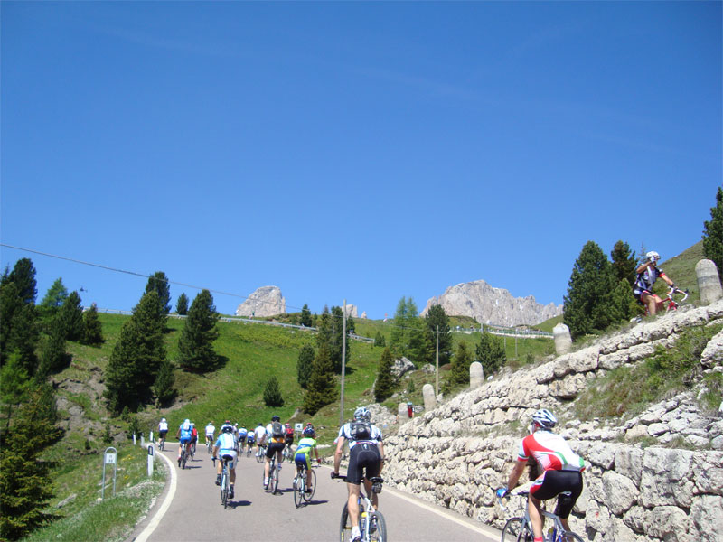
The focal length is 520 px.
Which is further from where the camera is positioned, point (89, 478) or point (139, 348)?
point (139, 348)

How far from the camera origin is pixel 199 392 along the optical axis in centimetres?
5900

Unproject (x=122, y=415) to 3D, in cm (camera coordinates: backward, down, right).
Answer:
(-5281, 1451, -2406)

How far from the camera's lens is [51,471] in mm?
32844

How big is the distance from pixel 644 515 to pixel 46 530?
49.6 feet

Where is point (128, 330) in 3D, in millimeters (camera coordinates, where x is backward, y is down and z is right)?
(-61656, 6956, -27347)

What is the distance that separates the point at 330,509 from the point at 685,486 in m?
7.49

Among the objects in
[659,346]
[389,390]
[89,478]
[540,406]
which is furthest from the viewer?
[389,390]

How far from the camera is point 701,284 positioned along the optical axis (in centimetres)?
970

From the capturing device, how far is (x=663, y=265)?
77875 millimetres

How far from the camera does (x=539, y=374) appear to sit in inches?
473

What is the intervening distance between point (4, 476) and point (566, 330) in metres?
22.6

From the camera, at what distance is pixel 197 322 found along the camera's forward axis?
70312mm

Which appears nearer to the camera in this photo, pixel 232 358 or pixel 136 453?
pixel 136 453

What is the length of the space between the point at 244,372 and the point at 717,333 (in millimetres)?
64767

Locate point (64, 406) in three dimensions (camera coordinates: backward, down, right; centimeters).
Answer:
(-5009, 1290, -2834)

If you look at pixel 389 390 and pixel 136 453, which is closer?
pixel 136 453

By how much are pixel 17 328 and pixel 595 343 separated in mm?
64532

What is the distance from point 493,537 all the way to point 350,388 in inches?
2141

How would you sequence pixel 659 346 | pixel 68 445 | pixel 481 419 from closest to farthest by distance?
pixel 659 346
pixel 481 419
pixel 68 445

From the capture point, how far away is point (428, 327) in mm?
73438

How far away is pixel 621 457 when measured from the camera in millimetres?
6574

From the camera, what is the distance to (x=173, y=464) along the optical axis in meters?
24.3
